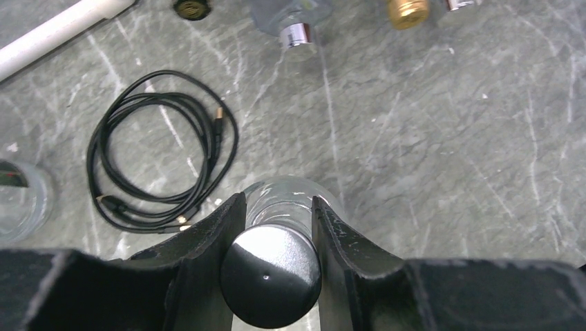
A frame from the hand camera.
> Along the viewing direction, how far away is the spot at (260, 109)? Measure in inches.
13.9 inches
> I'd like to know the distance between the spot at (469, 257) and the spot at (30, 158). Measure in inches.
20.5 inches
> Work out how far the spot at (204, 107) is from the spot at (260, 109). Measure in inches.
2.7 inches
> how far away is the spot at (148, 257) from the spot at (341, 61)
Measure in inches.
13.2 inches
